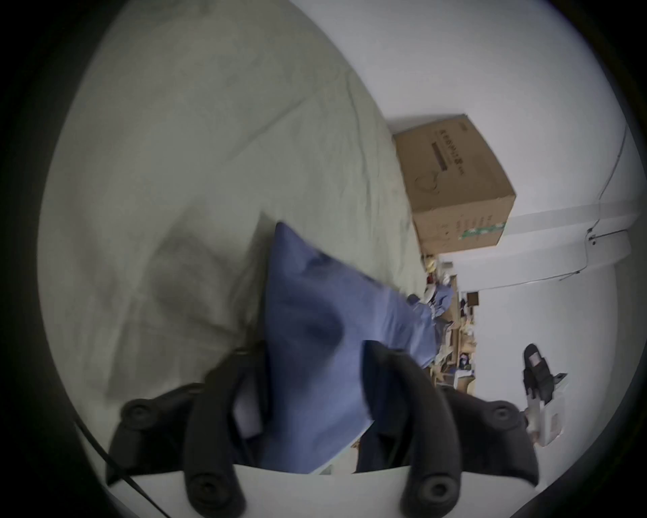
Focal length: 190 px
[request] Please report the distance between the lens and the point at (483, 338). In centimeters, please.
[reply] 197.8 centimeters
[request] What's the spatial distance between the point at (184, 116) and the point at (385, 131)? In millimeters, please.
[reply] 882 millimeters
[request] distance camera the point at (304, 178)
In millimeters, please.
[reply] 165 millimeters
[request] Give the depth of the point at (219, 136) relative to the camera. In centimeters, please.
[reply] 9.6 centimeters
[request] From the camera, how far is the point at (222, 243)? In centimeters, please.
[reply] 9.8 centimeters
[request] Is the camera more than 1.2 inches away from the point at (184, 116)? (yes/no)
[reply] Yes
